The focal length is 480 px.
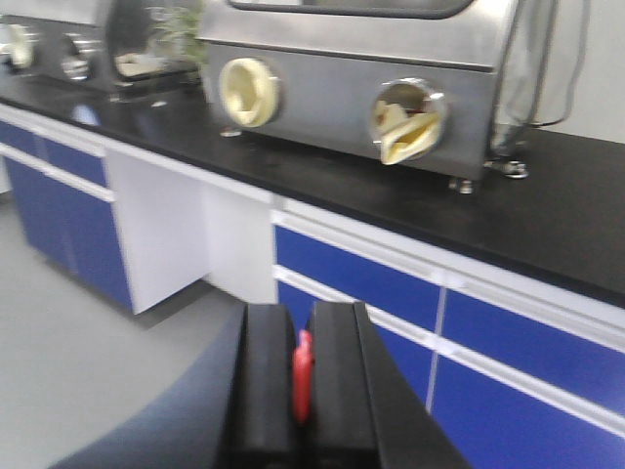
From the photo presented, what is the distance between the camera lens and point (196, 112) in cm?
142.0

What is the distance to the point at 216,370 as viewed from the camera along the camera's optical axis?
0.090 metres

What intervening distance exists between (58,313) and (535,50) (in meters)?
1.736

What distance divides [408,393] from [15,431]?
1584mm

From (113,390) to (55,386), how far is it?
18.5cm

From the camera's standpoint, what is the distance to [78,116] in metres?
1.399

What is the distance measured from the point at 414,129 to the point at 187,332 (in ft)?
3.728

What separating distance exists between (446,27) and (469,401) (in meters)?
0.650

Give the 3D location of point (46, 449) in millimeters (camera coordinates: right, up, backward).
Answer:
(-672, -623, -1273)

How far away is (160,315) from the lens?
5.754ft

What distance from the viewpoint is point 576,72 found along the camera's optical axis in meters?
1.194

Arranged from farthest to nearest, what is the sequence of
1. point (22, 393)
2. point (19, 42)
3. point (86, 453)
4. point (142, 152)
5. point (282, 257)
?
point (19, 42) > point (22, 393) > point (142, 152) > point (282, 257) > point (86, 453)

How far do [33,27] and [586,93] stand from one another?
1.741 m

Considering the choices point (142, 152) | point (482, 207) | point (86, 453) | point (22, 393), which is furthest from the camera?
point (22, 393)

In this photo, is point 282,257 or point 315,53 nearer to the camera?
point 315,53

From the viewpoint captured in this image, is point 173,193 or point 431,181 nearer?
point 431,181

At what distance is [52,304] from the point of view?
1.828 metres

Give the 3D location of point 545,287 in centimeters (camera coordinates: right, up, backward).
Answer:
(34.5, -10.6, -69.1)

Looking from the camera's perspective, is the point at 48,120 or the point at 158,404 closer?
the point at 158,404

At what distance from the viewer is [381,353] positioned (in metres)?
0.100

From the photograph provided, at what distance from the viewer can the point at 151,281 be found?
64.83 inches

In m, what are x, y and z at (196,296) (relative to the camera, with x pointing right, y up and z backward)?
(-0.403, -0.320, -1.844)

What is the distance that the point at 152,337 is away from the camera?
1.647 m
